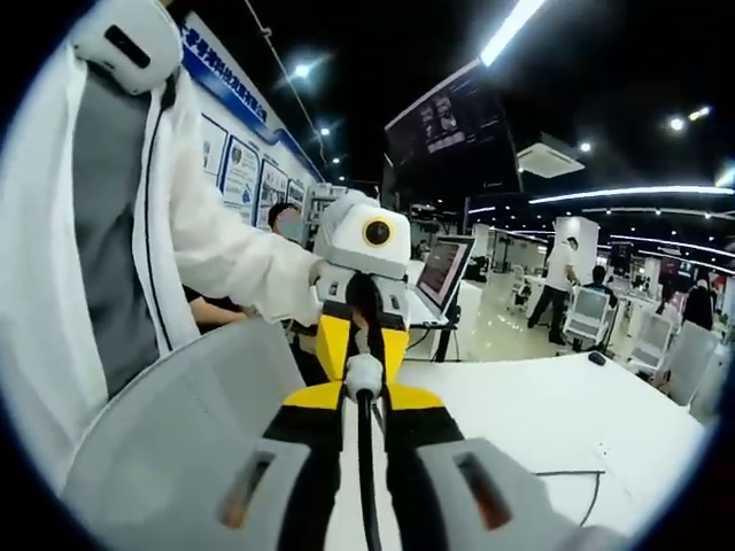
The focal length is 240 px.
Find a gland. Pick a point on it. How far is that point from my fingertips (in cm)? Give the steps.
Where the fingertips would meet: pixel (373, 387), depth ≈ 12.5 cm
Gland: pixel (364, 372), depth ≈ 11.9 cm
Ahead = object depth - fingertip depth = 11.9 - 12.5 = -0.6 cm
Right of the fingertips ≈ -0.5 cm
Down from the fingertips ≈ -1.2 cm
Straight-line distance = √(ahead² + right² + down²) = √((-0.6)² + (-0.5)² + (-1.2)²) = 1.4 cm
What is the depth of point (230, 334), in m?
0.279
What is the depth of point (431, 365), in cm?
67.6
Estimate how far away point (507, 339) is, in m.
2.792
